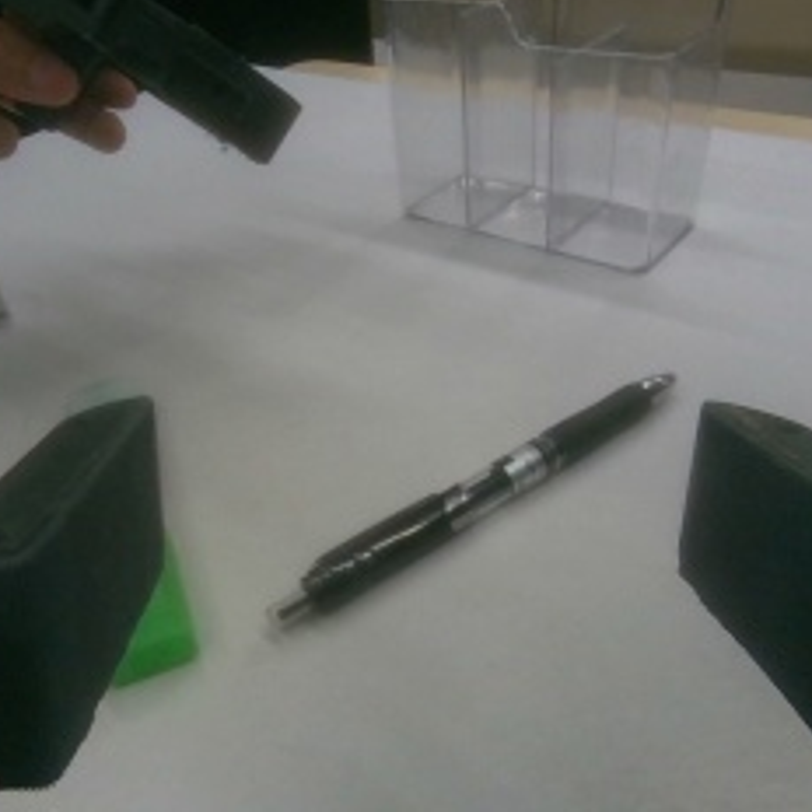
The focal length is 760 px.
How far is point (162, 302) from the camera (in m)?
0.340
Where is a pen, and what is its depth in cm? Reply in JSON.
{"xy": [351, 568], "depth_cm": 19.7}
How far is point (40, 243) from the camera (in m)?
0.404
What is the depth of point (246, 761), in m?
0.170
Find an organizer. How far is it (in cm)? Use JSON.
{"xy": [551, 68], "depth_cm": 28.5}
